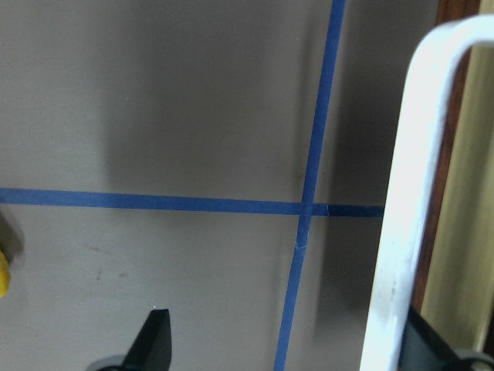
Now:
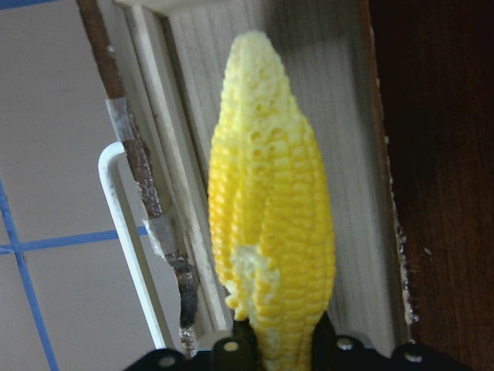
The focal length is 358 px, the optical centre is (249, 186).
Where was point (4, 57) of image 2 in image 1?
out of view
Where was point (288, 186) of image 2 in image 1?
out of view
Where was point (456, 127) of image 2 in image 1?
out of view
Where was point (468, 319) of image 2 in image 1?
out of view
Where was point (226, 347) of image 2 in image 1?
on the gripper
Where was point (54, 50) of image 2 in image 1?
out of view
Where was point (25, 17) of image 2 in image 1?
out of view
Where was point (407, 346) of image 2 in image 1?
on the gripper
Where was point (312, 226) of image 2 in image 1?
out of view
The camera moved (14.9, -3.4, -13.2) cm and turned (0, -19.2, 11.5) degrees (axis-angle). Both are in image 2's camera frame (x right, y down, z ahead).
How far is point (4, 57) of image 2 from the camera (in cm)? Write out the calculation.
Match in image 1: out of view, so can't triangulate
Estimated depth ≈ 34.7 cm
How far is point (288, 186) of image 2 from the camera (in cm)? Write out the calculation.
Match in image 1: out of view, so can't triangulate
Estimated depth ≈ 11.6 cm
